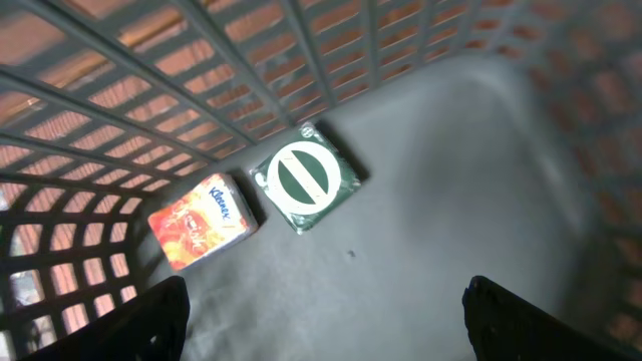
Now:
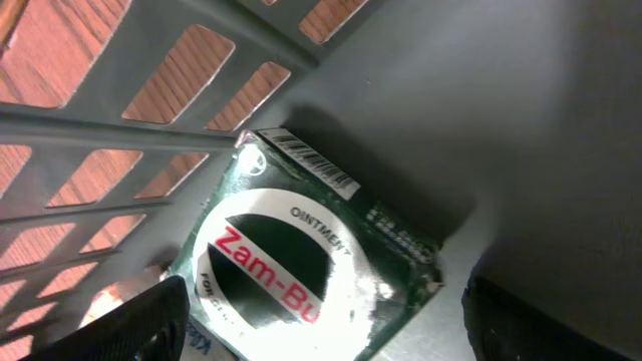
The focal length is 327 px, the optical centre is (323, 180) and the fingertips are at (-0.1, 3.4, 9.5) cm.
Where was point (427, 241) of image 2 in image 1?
[357, 176]
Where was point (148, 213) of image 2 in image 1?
[246, 146]
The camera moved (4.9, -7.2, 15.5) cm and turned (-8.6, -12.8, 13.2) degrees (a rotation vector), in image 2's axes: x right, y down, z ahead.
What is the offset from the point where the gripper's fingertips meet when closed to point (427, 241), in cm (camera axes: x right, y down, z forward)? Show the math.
Same point in image 1: (357, 176)
Lens distortion: small
Without the rotation = (357, 176) rotated by (8.6, 12.8, -13.2) degrees = (427, 108)
Parallax in y = 108 - 241 = -133 px
Pixels from centre = 108 - 180 = -72 px
Depth = (focal length × move down - pixels from centre × move ahead) / parallax = (327 × (-7.2) - (-72) × 15.5) / (-133) = (-2354.4 - (-1116)) / (-133) = -1238.4 / (-133) = 9.3 cm
Right of the camera = (x - centre x) × depth / focal length = (427 - 323) × 9.3 / 327 = 3.0 cm
Down from the camera = (y - centre y) × depth / focal length = (241 - 180) × 9.3 / 327 = 1.7 cm
From the fingertips = (right, down, depth) - fingertips = (3.0, 1.7, 9.3) - (-0.1, 3.4, 9.5) = (3.1, -1.7, -0.2) cm
Is that point where the fingertips would close? maybe
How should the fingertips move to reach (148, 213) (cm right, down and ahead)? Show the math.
Same point in image 1: (246, 146)
Lens distortion: small
Without the rotation = (246, 146) rotated by (8.6, 12.8, -13.2) degrees = (308, 107)
Parallax in x = 308 - 148 = 160 px
Pixels from centre = 308 - 323 = -15 px
Depth = (focal length × move right - pixels from centre × move ahead) / parallax = (327 × 4.9 - (-15) × 15.5) / 160 = (1602.3 - (-232.5)) / 160 = 1834.8 / 160 = 11.5 cm
Right of the camera = (x - centre x) × depth / focal length = (148 - 323) × 11.5 / 327 = -6.2 cm
Down from the camera = (y - centre y) × depth / focal length = (213 - 180) × 11.5 / 327 = 1.2 cm
From the fingertips = (right, down, depth) - fingertips = (-6.2, 1.2, 11.5) - (-0.1, 3.4, 9.5) = (-6.1, -2.2, 2.0) cm
Is that point where the fingertips would close? no
